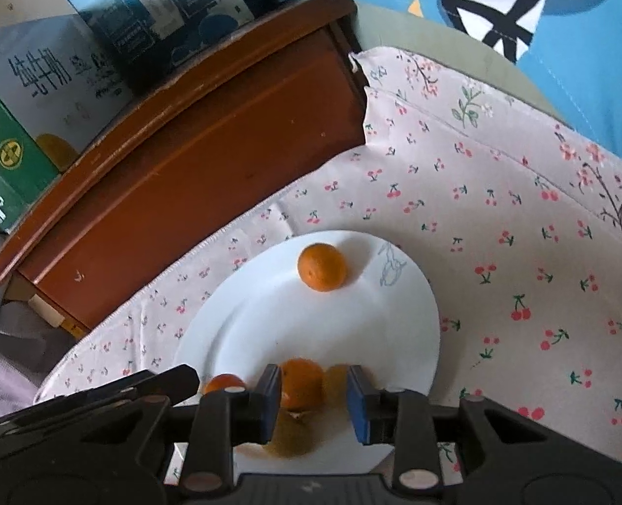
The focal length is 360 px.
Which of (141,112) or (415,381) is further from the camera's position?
(141,112)

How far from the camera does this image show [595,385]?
0.135m

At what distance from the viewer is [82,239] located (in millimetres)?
346

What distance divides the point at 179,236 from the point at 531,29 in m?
0.371

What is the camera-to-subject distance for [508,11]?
0.423 ft

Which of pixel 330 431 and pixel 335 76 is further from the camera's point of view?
pixel 335 76

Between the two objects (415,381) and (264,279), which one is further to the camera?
(264,279)

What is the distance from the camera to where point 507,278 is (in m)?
0.207

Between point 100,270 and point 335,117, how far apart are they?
0.311m

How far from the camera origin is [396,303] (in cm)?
22.4

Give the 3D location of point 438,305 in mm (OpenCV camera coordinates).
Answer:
(80, 33, 221)

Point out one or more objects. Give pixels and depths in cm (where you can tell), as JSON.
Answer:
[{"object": "cloth", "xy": [537, 276], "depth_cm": 19.7}, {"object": "small orange", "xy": [222, 382]}]

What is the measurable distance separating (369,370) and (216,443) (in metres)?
0.155

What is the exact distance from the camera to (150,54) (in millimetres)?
472

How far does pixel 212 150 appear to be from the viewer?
345mm

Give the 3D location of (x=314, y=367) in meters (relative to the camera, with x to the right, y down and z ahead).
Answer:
(0.002, 0.066, 0.205)

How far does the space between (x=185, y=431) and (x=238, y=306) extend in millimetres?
218

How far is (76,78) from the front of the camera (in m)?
0.369
